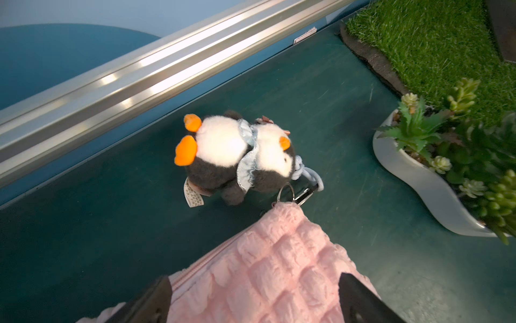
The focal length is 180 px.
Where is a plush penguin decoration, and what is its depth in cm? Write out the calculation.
Pixel: (224, 163)
Endpoints: (176, 147), (293, 170)
Apparent size = sqrt((293 - 176)^2 + (170 - 147)^2) = 119 px
True size ≈ 10.9 cm
Distance = focal length * true size / apparent size = 180 * 10.9 / 119 = 16.5 cm
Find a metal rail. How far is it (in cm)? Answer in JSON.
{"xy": [49, 123], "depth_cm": 15.1}
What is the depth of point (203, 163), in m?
0.16
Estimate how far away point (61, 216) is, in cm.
19.4
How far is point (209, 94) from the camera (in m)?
0.25
